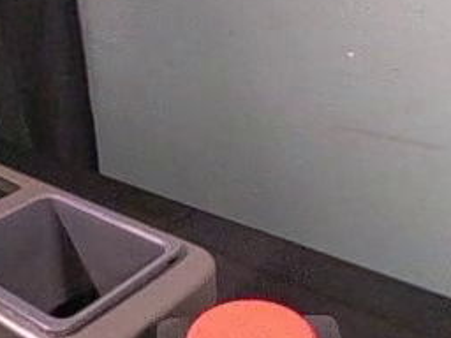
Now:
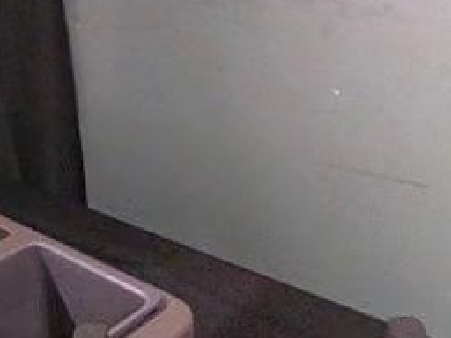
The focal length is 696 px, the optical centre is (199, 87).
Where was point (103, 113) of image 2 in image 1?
[113, 82]
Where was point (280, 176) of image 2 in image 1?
[294, 142]
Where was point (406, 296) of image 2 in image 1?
[422, 260]
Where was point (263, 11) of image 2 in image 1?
out of view
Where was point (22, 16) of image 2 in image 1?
out of view
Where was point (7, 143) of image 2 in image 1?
[17, 114]
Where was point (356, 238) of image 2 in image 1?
[372, 203]
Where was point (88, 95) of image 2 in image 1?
[98, 64]
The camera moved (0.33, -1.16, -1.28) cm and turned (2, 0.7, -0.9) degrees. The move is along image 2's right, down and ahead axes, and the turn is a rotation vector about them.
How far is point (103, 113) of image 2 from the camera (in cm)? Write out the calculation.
Match in image 1: (113, 82)
Lens distortion: small
Corrected for the turn = (113, 82) rotated by (-2, -0.7, 0.9) degrees = (104, 105)
Shift in y = 105 - 113 = -8 px, too small to triangulate
Estimated depth ≈ 101.7 cm
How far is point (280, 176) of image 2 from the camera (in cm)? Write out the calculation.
Match in image 1: (294, 142)
Lens distortion: small
Corrected for the turn = (294, 142) rotated by (-2, -0.7, 0.9) degrees = (285, 168)
Shift in y = 168 - 176 = -8 px, too small to triangulate
Estimated depth ≈ 85.8 cm
